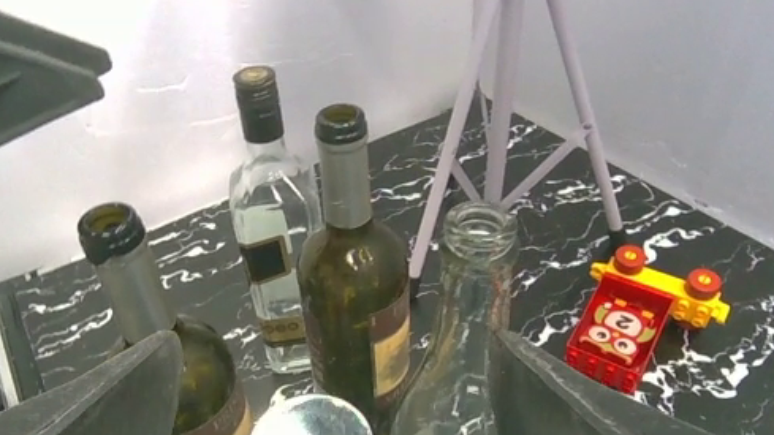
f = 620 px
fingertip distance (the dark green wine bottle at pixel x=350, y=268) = 9.0 inches
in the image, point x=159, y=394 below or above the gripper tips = below
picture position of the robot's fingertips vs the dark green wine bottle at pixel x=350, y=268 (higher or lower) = lower
